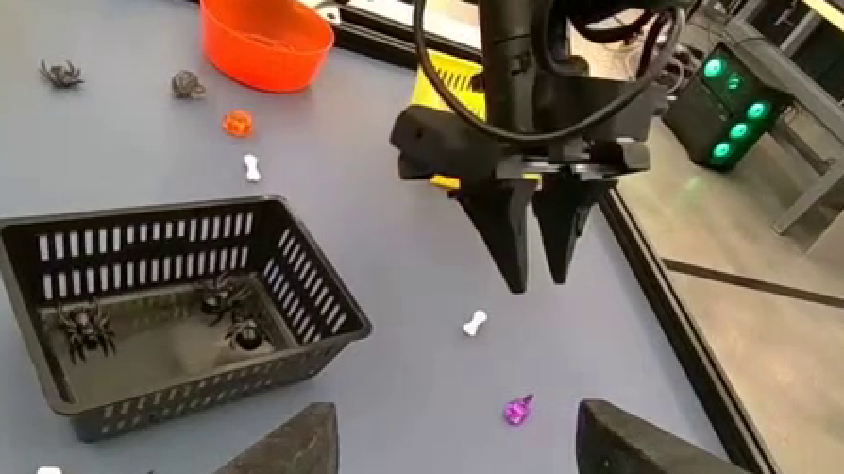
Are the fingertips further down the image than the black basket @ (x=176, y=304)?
Yes.

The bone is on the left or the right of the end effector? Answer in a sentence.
To center on the bone, the arm must translate right.

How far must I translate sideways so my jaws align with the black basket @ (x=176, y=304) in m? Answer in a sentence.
The TCP must translate sideways to align with the black basket, by 0.137 m left.

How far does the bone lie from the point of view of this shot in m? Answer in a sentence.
The bone has a depth from the camera of 0.435 m.

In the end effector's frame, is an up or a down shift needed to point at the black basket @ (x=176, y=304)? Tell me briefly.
Go down.

